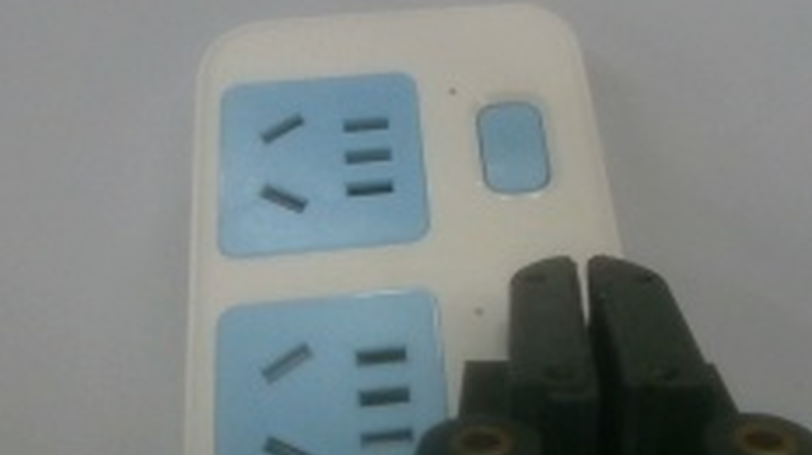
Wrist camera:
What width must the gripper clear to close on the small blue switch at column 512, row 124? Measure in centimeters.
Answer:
1.1 centimeters
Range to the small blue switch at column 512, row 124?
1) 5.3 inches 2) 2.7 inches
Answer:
1
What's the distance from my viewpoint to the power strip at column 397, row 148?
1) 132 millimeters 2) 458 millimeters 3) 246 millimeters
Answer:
1
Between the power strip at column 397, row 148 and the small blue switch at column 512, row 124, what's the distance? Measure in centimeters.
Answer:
2.1 centimeters
